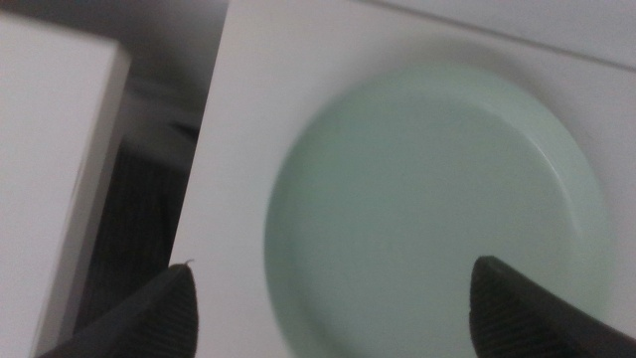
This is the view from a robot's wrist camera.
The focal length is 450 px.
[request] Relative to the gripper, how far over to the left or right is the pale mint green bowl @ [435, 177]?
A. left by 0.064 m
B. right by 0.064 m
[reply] B
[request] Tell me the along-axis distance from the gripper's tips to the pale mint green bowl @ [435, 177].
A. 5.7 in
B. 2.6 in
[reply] A
